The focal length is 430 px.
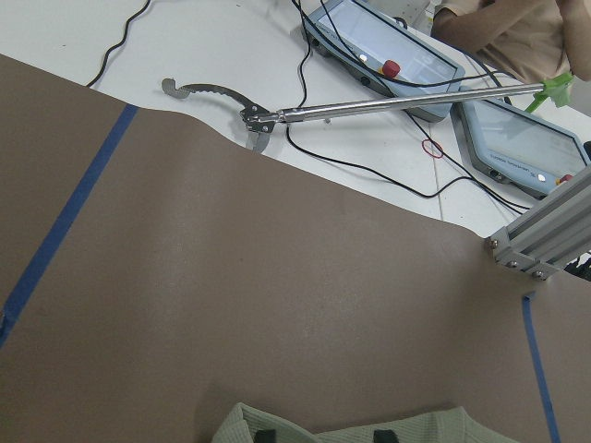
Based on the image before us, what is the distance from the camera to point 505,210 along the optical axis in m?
0.688

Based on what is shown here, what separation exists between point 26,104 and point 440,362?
0.374 metres

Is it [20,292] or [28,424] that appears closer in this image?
[28,424]

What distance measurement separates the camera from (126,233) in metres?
0.294

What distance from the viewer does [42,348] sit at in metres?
0.235

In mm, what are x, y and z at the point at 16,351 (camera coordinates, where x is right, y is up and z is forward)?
(-150, -68, 230)

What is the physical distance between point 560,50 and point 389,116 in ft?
2.670

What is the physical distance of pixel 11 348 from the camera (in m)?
0.230

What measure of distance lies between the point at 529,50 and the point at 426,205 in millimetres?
859

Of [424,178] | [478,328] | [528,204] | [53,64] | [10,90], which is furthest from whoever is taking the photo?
[528,204]

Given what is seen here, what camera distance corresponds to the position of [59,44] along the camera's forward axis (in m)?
0.518

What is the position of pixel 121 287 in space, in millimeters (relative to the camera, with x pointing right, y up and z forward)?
(-110, -40, 272)

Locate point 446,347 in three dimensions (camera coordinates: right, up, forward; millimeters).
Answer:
(121, -100, 347)

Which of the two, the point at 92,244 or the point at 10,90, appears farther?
the point at 10,90

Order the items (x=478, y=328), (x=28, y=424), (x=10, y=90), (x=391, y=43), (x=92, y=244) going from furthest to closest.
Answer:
(x=391, y=43) > (x=478, y=328) > (x=10, y=90) > (x=92, y=244) > (x=28, y=424)

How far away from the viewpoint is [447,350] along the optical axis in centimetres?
34.5

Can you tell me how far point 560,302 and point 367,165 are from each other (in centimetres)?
29.8

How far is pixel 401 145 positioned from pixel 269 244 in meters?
0.420

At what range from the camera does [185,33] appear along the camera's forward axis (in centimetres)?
63.1

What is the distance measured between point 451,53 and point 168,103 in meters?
0.710

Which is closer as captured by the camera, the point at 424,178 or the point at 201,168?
the point at 201,168

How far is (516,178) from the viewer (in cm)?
70.6

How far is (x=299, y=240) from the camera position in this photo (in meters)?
0.350
